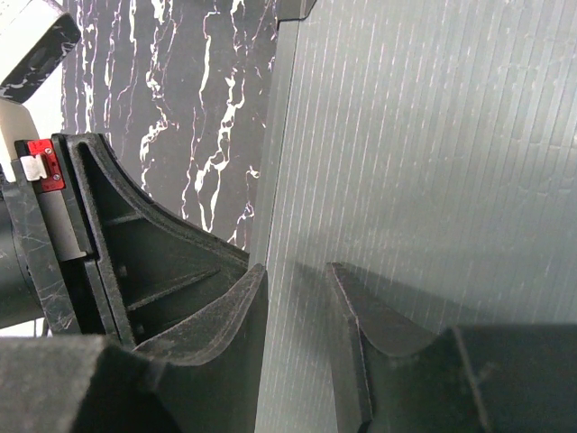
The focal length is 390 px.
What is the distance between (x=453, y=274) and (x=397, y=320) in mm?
44

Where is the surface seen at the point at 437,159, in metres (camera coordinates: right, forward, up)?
(0.047, 0.122, 0.018)

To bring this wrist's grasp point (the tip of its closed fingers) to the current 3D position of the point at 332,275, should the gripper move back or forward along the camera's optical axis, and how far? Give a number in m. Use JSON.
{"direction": "back", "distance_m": 0.023}

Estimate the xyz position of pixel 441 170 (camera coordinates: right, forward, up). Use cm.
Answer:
(4.8, 12.2, 1.4)

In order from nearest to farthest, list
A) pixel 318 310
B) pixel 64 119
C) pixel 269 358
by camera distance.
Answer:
pixel 318 310
pixel 269 358
pixel 64 119

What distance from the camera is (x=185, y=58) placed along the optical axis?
37.5 centimetres

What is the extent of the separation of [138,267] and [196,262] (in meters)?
0.027

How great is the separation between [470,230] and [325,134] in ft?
0.211

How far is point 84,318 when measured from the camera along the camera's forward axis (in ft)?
0.539

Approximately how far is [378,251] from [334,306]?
0.038m

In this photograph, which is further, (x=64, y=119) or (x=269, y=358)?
(x=64, y=119)

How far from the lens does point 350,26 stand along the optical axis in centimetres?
14.0

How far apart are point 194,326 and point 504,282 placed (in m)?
0.087

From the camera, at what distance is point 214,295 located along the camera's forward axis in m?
0.197

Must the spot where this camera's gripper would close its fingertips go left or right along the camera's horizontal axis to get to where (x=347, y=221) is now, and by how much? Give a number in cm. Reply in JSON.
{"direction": "right", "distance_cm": 1.9}

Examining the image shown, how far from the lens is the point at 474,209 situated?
0.116 metres

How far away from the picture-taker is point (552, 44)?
100 mm

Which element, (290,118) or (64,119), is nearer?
(290,118)

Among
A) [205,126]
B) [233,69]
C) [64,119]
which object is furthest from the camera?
[64,119]

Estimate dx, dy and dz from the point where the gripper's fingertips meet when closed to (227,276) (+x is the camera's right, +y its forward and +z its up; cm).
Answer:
(-3.4, 5.0, -1.0)

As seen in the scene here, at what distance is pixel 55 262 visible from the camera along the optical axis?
0.151 meters

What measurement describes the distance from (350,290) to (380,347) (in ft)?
0.138

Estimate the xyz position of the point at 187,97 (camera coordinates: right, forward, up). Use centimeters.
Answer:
(-9.5, 37.6, 11.3)

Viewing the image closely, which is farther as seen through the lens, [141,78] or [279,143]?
[141,78]

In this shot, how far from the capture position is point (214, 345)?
73 mm

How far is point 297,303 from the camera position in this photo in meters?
0.165

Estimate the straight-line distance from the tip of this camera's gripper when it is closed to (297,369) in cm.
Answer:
4.9
